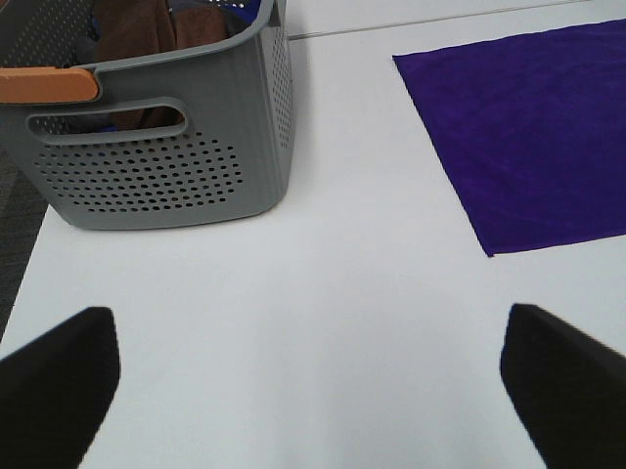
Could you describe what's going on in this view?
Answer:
A grey plastic basket with small holes holds some brown and blue fabric, and an orange piece sits across its left side. A dark purple cloth is spread out flat to the right. Two dark gripper fingers reach in from the lower left and lower right.
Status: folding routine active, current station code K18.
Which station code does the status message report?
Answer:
K18
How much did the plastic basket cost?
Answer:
The photo can't show its price.
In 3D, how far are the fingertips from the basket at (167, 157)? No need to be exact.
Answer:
311 mm
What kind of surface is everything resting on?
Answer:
A smooth white tabletop.
